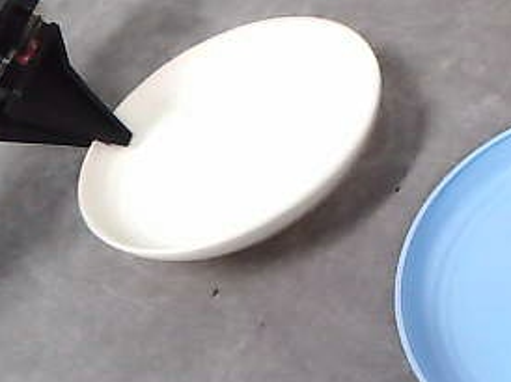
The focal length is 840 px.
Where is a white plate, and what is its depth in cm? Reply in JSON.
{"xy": [256, 118], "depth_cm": 53.9}
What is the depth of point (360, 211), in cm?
47.9
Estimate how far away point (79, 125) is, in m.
0.52
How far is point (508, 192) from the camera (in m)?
0.44
